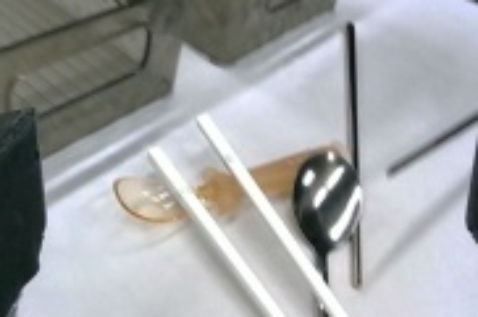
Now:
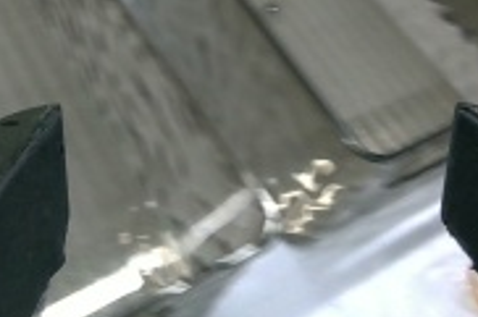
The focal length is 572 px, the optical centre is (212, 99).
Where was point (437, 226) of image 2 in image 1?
[106, 165]
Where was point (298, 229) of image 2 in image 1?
out of view
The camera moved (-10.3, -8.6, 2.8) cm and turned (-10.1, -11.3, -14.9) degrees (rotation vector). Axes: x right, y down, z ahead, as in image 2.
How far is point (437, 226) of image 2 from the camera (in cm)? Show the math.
Match in image 1: (106, 165)
Lens distortion: small
Without the rotation = (106, 165) rotated by (10.1, 11.3, 14.9) degrees = (219, 50)
Parallax in x = 219 - 437 = -218 px
Pixels from centre = 219 - 212 = 7 px
Depth = (focal length · move right - pixels from centre · move ahead) / parallax = (572 · (-10.3) - 7 · 2.8) / (-218) = (-5891.6 - 19.6) / (-218) = -5911.2 / (-218) = 27.1 cm
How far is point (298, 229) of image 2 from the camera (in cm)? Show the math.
Match in image 1: out of view, so can't triangulate
Depth by eye ≈ 23.5 cm
